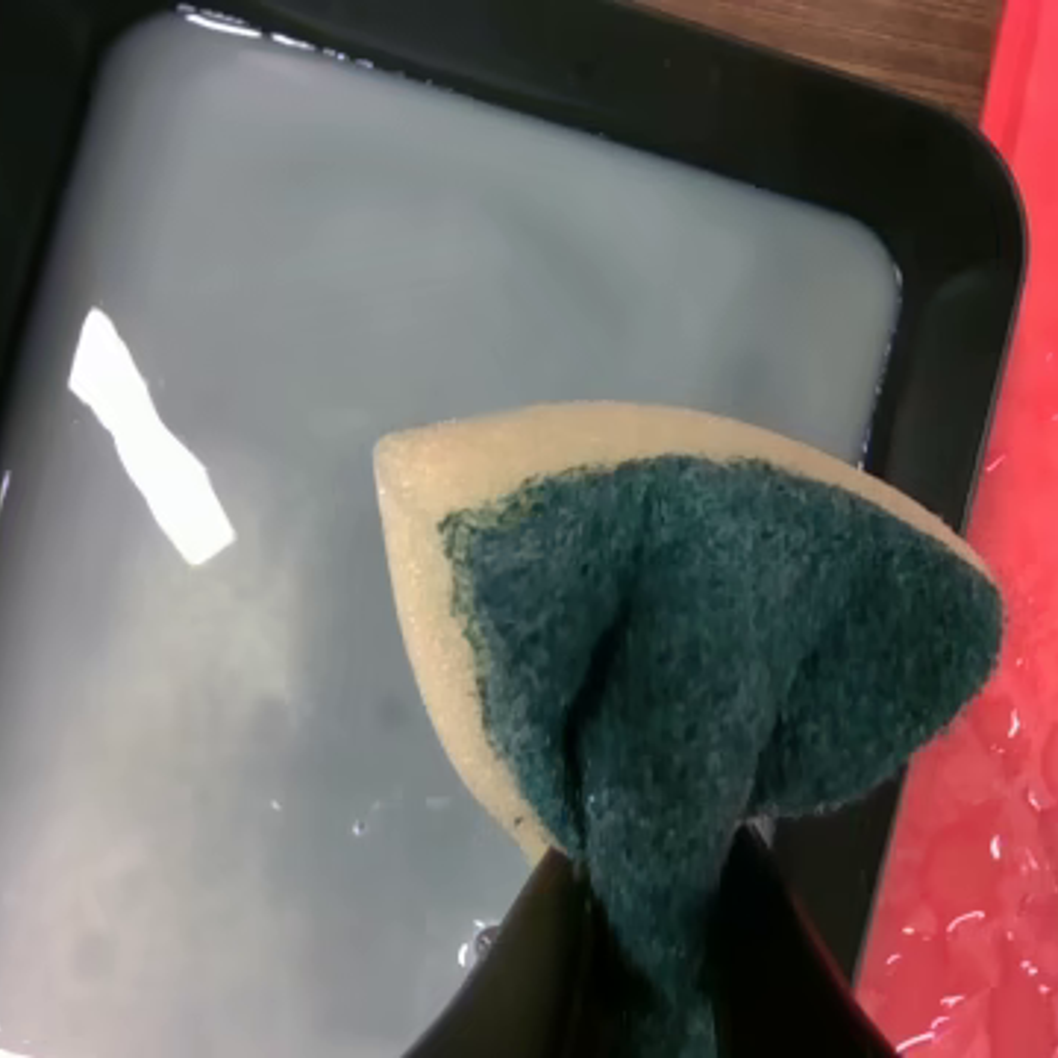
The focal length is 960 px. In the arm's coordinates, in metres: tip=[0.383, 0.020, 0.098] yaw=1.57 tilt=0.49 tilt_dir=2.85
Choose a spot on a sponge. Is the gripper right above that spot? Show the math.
Sponge: pixel (703, 618)
Going straight down, the gripper lands at: (652, 867)
Error right in the image ≈ 0.002 m
Error up in the image ≈ 0.027 m
Image right, in the arm's axes = (cos(yaw), sin(yaw)) = (cos(1.57), sin(1.57)) = (0.001, 1.000)
Image up, in the arm's axes = (-sin(yaw), cos(yaw)) = (-1.000, 0.001)
Move = error right × image right + error up × image up = 0.002 × (0.001, 1.000) + 0.027 × (-1.000, 0.001) = (-0.027, 0.002) m
Goal = tip + move = (0.383, 0.020) + (-0.027, 0.002) = (0.356, 0.022) m
Distance to move = √((-0.027)² + 0.002²) = 0.027 m
Lined up (within 0.02 m)? 0.027 ≥ 0.02, so no
